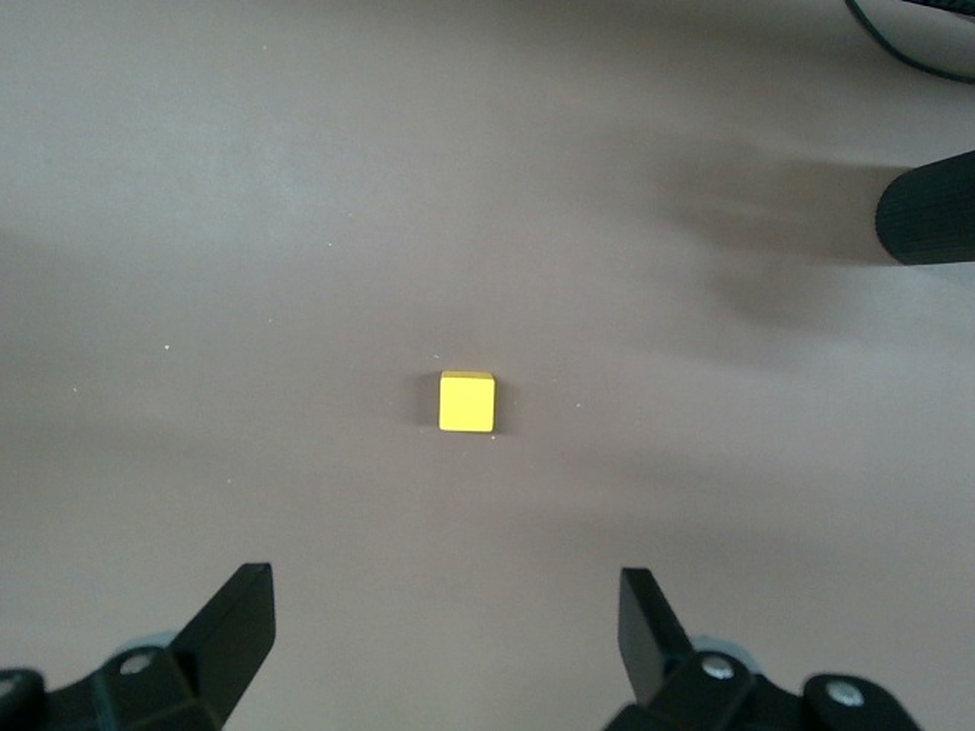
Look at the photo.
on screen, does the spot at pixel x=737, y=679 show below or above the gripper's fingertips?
below

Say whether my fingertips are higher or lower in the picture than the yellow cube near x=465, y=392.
lower

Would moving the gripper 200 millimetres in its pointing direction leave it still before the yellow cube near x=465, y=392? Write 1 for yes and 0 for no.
1

